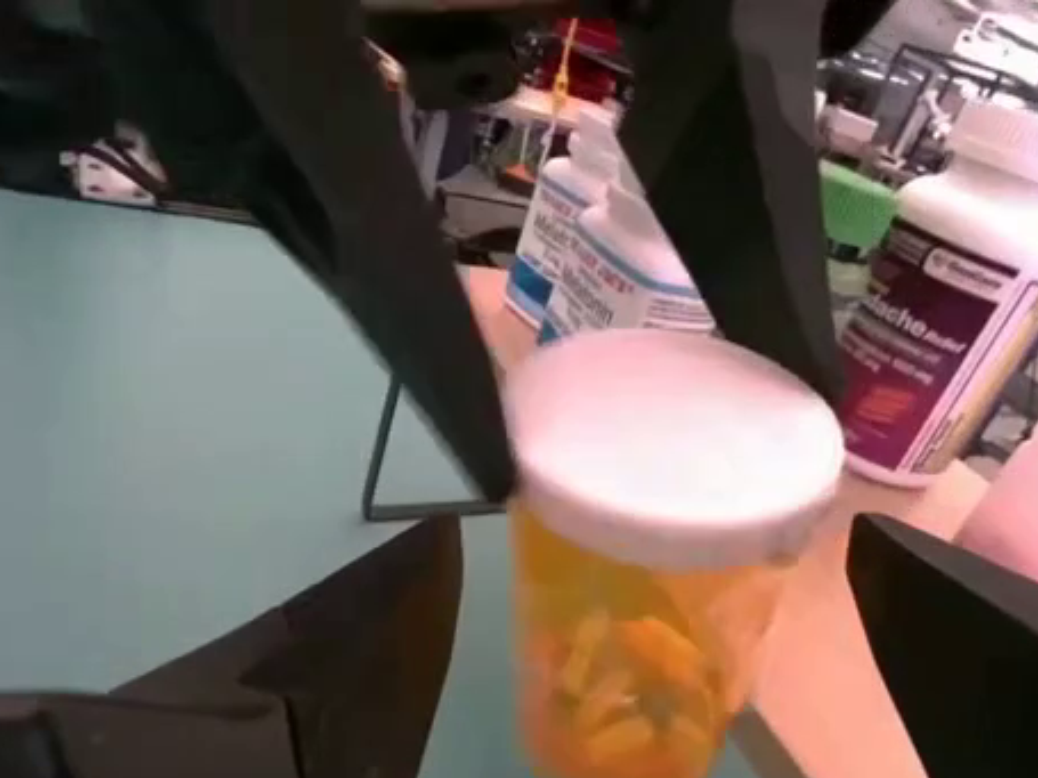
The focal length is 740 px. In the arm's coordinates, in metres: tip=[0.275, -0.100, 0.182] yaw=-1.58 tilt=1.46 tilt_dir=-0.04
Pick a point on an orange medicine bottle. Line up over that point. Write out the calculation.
Orange medicine bottle: pixel (646, 617)
Where the gripper would land: (654, 540)
Error right in the picture ≈ -0.001 m
Error up in the picture ≈ -0.015 m
Picture right, in the arm's axes = (cos(yaw), sin(yaw)) = (cos(-1.58), sin(-1.58)) = (-0.009, -1.000)
Picture up, in the arm's axes = (-sin(yaw), cos(yaw)) = (1.000, -0.009)
Move = error right × picture right + error up × picture up = -0.001 × (-0.009, -1.000) + (-0.015) × (1.000, -0.009) = (-0.015, 0.001) m
New position = tip + move = (0.275, -0.100) + (-0.015, 0.001) = (0.260, -0.099) m
Length of the move = √((-0.015)² + 0.001²) = 0.015 m
Lined up before moving (within 0.02 m)? 0.015 < 0.02, so yes
